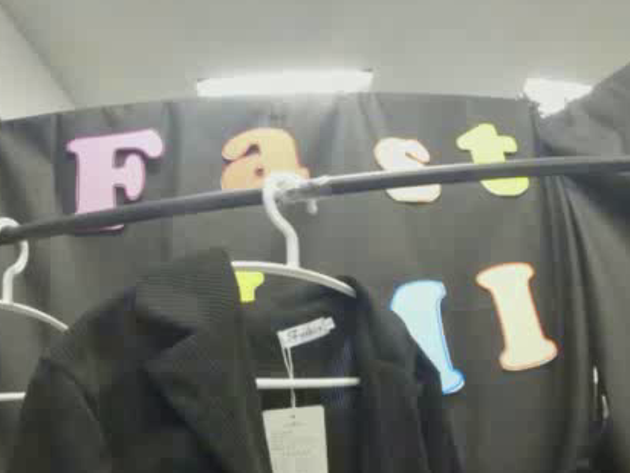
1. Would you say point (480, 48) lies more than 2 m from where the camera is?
Yes.
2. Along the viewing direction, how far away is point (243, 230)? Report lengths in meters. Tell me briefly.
I'd estimate 1.23 m.
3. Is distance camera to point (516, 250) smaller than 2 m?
Yes.
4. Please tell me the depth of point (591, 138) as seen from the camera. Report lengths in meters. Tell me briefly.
Estimated at 1.25 m.
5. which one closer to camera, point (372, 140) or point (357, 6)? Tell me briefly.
Looks like point (372, 140).
